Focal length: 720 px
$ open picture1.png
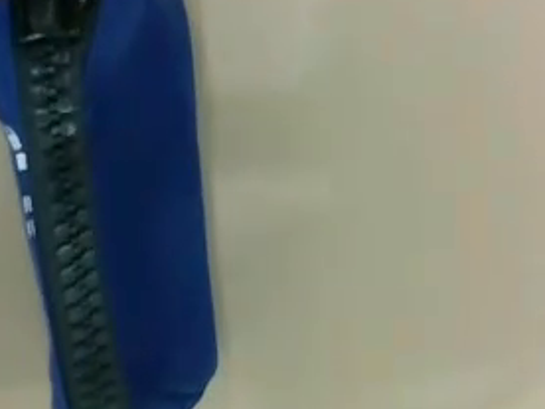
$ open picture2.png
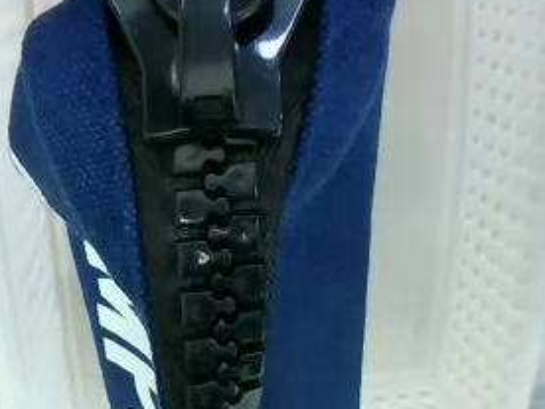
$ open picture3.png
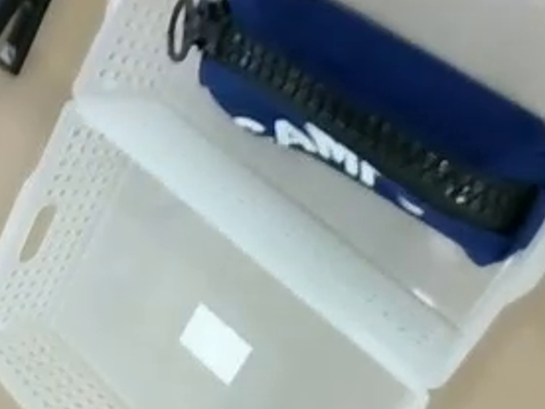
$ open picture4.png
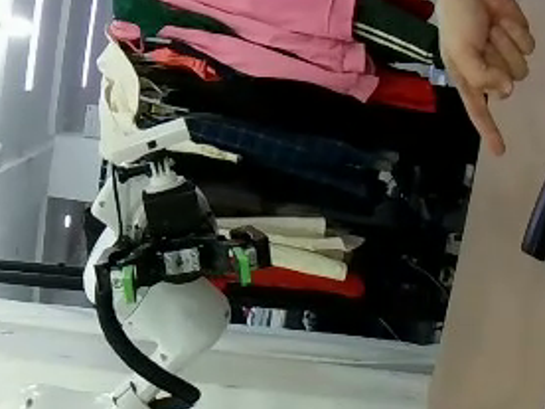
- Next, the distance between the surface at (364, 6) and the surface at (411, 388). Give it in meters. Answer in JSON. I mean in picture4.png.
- {"value_m": 1.107}
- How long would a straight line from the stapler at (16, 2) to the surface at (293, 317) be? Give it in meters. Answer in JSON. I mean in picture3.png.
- {"value_m": 0.324}
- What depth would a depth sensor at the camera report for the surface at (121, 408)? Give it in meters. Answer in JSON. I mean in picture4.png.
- {"value_m": 0.780}
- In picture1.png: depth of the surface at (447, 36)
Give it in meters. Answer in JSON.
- {"value_m": 0.328}
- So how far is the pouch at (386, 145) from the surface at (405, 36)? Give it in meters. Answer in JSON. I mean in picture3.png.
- {"value_m": 0.118}
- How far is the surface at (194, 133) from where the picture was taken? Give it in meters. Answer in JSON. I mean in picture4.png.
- {"value_m": 1.858}
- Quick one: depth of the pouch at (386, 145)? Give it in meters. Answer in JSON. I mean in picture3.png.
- {"value_m": 0.325}
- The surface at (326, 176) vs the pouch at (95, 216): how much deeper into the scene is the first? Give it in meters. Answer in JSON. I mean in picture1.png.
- {"value_m": 0.102}
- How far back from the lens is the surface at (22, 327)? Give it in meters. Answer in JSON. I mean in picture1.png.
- {"value_m": 0.353}
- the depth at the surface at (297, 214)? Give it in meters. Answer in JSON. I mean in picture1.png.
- {"value_m": 0.347}
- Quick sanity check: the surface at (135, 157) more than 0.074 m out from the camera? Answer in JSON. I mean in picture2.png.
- {"value": true}
